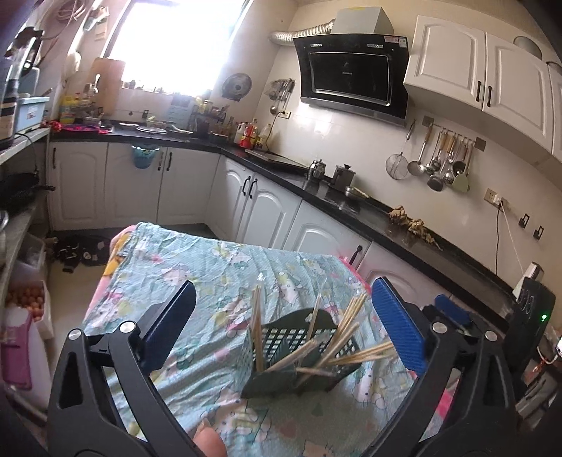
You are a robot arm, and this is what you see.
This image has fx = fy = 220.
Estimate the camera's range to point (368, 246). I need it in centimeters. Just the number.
79.5
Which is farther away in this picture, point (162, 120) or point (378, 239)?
point (162, 120)
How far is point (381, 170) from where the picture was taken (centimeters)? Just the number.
124.7
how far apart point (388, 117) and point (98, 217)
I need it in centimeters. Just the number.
196.2
